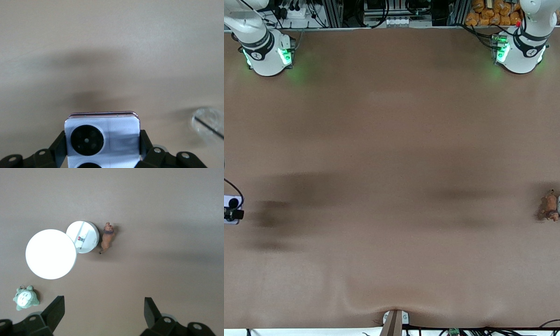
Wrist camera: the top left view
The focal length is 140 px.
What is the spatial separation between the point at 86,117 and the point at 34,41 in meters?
0.207

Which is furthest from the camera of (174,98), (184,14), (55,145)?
(174,98)

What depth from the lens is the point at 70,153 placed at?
0.135 m

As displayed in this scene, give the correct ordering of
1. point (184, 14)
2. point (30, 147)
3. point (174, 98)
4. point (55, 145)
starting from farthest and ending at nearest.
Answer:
point (30, 147) → point (174, 98) → point (184, 14) → point (55, 145)

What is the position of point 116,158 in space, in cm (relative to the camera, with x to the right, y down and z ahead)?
(0.4, 7.4, 13.4)

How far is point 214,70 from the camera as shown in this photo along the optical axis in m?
0.265

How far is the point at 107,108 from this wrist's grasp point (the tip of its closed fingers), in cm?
12.2

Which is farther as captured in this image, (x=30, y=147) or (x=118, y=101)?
(x=30, y=147)

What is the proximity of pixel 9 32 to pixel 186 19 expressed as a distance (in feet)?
1.076

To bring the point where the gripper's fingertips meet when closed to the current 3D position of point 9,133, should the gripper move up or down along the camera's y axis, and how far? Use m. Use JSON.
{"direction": "down", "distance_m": 0.050}

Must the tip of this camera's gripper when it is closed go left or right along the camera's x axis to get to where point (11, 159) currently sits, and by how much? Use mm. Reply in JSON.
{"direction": "left", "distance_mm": 62}

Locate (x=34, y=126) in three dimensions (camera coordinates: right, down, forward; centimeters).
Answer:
(-17.2, 9.2, 29.7)

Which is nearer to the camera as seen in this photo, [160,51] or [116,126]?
[116,126]

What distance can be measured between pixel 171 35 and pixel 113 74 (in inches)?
5.15

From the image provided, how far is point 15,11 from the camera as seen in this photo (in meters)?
0.244

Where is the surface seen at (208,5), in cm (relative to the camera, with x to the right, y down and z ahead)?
(17.0, -14.0, 23.8)

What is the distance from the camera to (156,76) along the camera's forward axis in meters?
0.269

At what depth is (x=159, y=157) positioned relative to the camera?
9.9cm

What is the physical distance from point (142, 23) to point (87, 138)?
0.709ft

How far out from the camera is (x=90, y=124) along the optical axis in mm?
130

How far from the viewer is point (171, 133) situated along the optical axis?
29.7 cm

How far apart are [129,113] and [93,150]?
0.050 metres

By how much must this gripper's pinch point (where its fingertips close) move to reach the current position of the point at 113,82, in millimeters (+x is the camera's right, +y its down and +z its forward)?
(13, -63, 109)

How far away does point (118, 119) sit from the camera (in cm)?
13.0

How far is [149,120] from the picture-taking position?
290 mm

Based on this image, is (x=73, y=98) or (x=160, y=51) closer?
(x=160, y=51)

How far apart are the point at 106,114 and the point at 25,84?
22.4 cm
